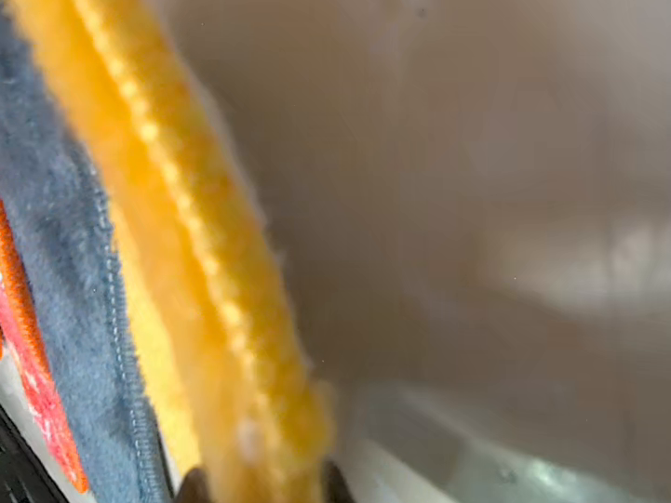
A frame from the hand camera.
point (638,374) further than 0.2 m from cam No
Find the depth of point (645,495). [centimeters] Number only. 7.3
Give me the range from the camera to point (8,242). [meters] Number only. 0.193
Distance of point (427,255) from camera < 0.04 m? No
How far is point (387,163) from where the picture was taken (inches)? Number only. 2.9
